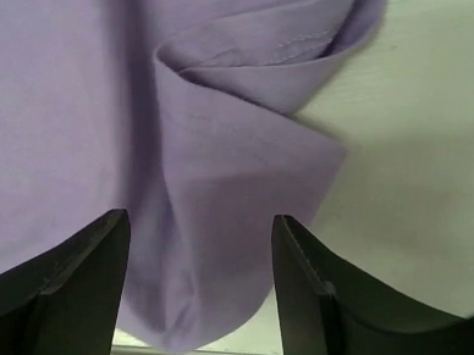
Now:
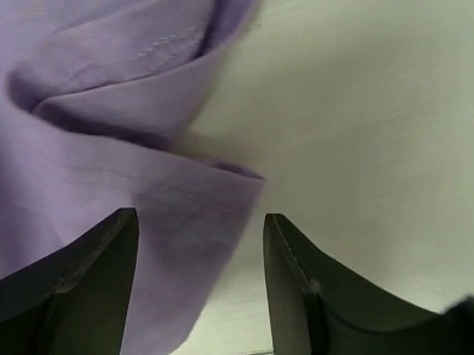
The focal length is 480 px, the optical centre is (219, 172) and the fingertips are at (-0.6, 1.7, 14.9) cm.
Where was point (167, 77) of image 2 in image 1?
[294, 68]
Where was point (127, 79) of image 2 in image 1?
[261, 64]
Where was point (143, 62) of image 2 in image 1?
[279, 52]
